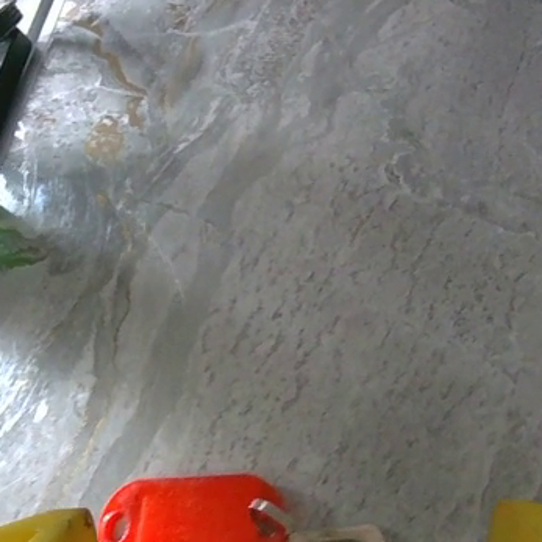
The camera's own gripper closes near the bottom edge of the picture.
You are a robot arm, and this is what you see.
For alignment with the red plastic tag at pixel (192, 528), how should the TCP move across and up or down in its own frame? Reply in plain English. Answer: The alignment correction needed for the red plastic tag at pixel (192, 528) in the gripper's frame is 2.1cm to the left and 2.6cm down.
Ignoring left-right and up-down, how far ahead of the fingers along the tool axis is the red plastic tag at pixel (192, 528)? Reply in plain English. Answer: Counting only the direction the gripper points, the red plastic tag at pixel (192, 528) is ahead of the jaw tips by 2.7cm.
